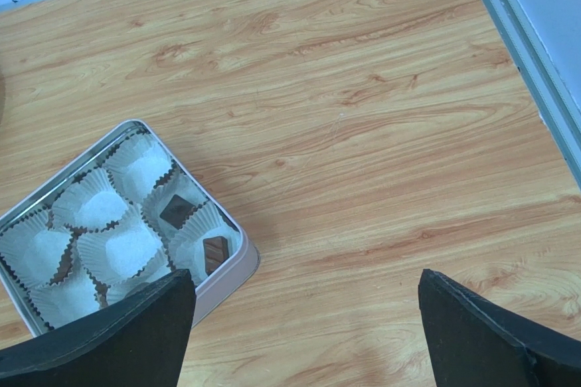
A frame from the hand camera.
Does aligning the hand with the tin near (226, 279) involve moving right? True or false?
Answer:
False
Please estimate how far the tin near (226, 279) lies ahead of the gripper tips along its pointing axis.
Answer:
11.6 cm
